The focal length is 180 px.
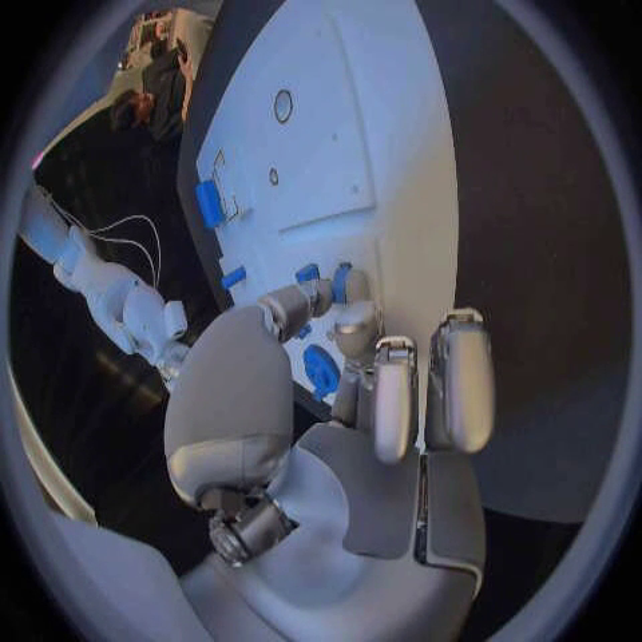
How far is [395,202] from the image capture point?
98 mm

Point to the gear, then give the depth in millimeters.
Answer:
[321, 371], 226 millimeters

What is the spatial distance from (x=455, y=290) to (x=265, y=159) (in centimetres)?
18.2

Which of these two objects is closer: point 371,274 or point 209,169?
point 371,274

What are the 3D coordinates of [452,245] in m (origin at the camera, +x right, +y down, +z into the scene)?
(0.077, -0.036, 0.087)

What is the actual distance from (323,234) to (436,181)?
0.092 m

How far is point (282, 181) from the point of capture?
14.1 centimetres

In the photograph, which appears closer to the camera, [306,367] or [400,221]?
[400,221]

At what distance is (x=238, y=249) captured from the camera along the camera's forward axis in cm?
26.1

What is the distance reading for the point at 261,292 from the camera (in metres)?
0.257

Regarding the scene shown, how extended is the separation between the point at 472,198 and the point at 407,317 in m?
0.080

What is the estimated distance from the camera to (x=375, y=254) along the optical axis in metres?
0.121

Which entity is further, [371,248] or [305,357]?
[305,357]

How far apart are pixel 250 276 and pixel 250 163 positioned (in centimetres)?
13.8

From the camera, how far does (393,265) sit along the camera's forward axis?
11.8cm

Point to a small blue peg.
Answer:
(310, 277)

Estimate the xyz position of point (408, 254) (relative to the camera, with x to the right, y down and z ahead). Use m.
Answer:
(0.056, -0.035, 0.108)

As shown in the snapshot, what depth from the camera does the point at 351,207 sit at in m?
0.113

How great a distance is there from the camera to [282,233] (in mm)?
176
